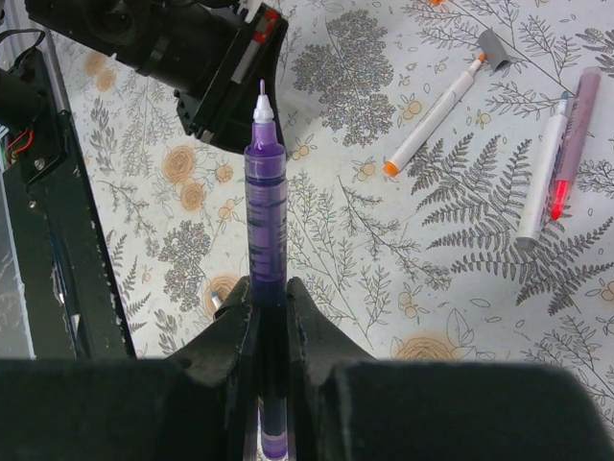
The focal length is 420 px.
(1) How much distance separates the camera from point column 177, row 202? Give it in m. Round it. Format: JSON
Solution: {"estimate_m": 0.40}
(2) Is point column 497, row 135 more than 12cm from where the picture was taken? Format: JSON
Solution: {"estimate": true}
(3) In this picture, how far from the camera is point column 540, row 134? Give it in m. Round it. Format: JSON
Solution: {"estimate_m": 0.30}
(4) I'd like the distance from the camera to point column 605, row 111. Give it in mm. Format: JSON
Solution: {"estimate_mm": 288}
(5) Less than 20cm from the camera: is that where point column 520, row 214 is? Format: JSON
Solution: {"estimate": false}
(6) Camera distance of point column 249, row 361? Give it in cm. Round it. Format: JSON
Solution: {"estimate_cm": 8}
